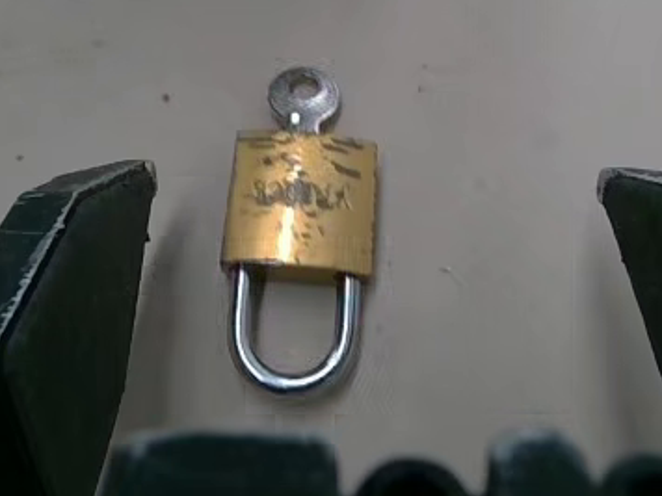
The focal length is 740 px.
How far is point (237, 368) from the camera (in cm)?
11.0
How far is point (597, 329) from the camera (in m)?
0.118
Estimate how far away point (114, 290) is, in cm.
8.5
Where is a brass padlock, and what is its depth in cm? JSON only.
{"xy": [304, 182], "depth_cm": 11.6}
